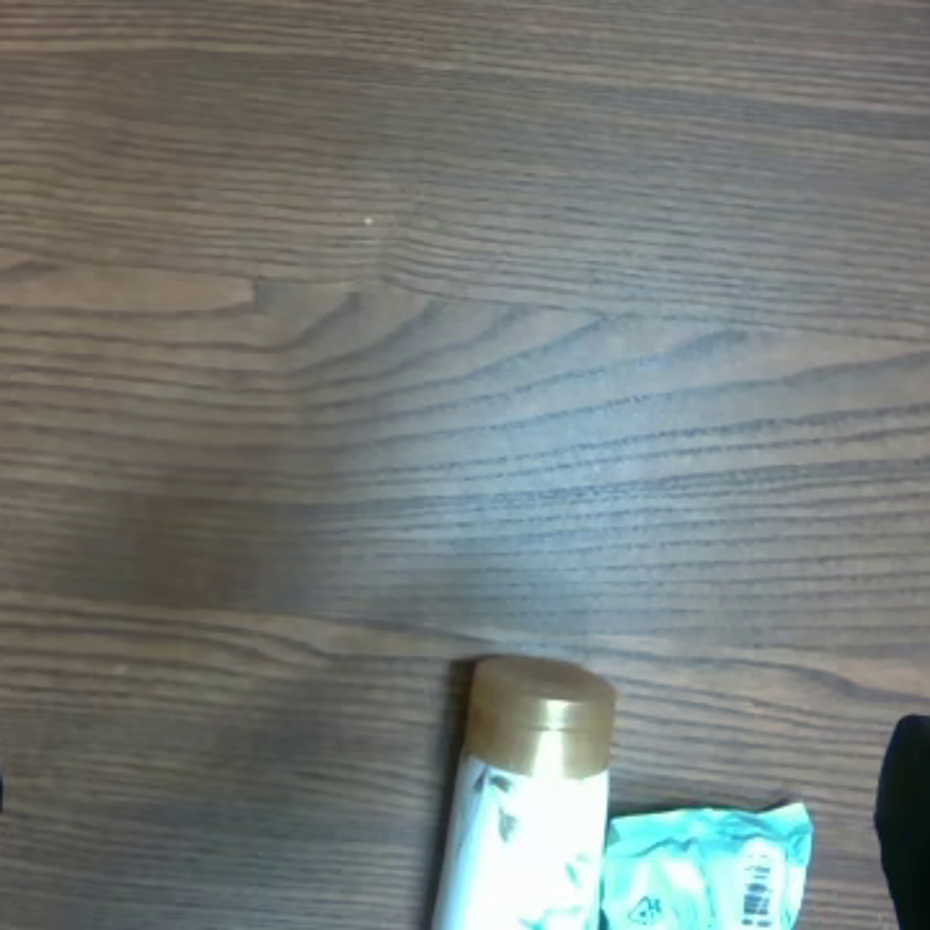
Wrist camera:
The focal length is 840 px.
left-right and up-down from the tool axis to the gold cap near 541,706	36 millimeters right, 109 millimeters down.
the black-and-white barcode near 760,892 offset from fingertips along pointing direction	122 millimeters.
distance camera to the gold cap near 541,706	260 millimeters.
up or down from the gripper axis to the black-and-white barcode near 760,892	Down.
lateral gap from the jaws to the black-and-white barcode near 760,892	115 millimeters right.
